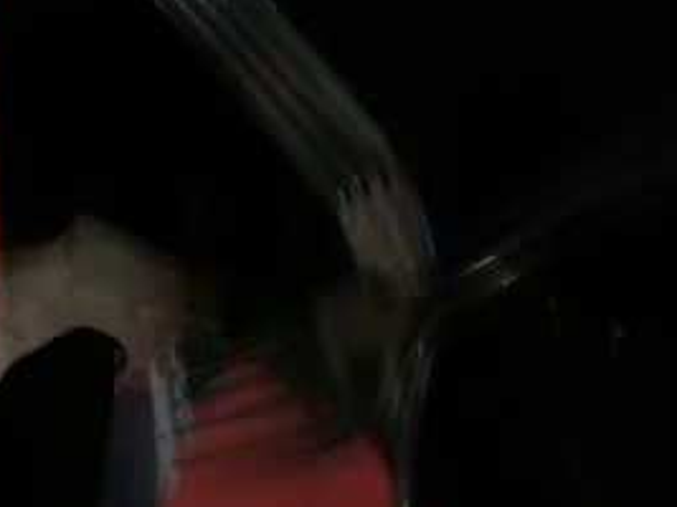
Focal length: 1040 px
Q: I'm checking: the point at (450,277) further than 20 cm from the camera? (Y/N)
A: N
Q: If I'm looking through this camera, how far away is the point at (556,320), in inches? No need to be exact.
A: 4 in or so.
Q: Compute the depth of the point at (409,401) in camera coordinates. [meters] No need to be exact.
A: Depth: 0.09 m.
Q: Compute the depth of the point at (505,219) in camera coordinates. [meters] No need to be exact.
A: 0.10 m from the camera.
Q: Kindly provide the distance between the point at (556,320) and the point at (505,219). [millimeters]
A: Approximately 14 mm.
